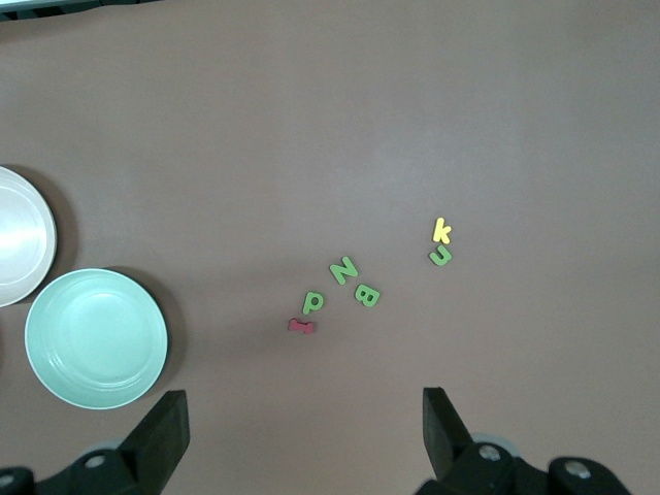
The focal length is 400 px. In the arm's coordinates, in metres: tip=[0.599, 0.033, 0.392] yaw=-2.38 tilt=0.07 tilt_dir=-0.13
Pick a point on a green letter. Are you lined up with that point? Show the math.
Green letter: at (367, 296)
Where the gripper would land: (334, 274)
Offset right in the image ≈ 0.046 m
Offset up in the image ≈ -0.031 m
Image right, in the arm's axes = (cos(yaw), sin(yaw)) = (cos(-2.38), sin(-2.38)) = (-0.724, -0.690)
Image up, in the arm's axes = (-sin(yaw), cos(yaw)) = (0.690, -0.724)
Move = offset right × image right + offset up × image up = 0.046 × (-0.724, -0.690) + (-0.031) × (0.690, -0.724) = (-0.055, -0.009) m
Target = tip + move = (0.599, 0.033) + (-0.055, -0.009) = (0.544, 0.024) m
Distance to move = √((-0.055)² + (-0.009)²) = 0.056 m
Lined up (within 0.02 m)? 0.056 ≥ 0.02, so no
